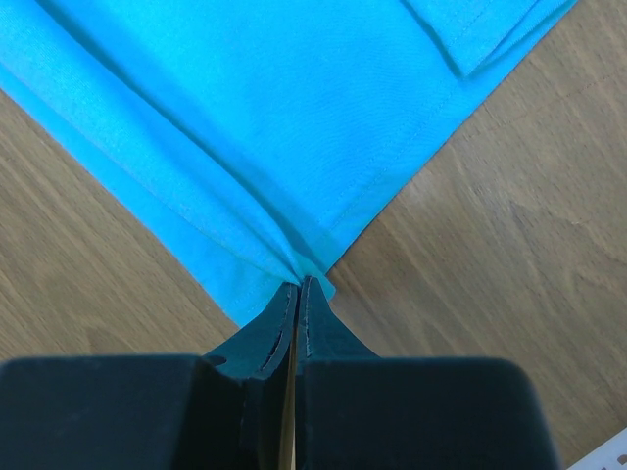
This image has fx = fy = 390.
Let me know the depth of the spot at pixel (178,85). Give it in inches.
6.4

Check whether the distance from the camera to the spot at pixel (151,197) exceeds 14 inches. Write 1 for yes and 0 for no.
0

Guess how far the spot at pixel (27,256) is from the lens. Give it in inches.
7.6

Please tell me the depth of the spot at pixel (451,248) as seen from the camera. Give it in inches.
6.5

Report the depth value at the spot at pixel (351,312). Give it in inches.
7.0

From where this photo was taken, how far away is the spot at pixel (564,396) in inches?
6.9

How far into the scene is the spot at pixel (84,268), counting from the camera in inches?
7.5

